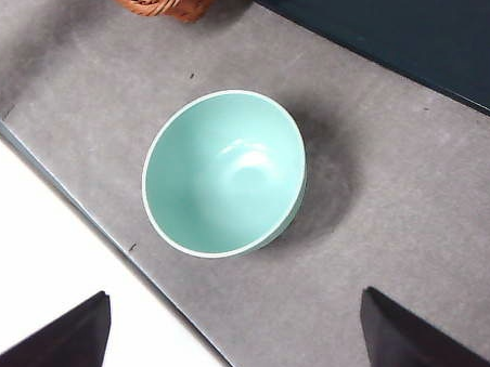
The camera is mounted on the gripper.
depth from camera for the teal bowl at pixel 223,173
Use centimeters. Tell me briefly.
About 38.4 cm.
Could you work out how far sideways the hand has to go to line up with the teal bowl at pixel 223,173? Use centimeters. Tell me briefly.
0.9 cm left, more or less.
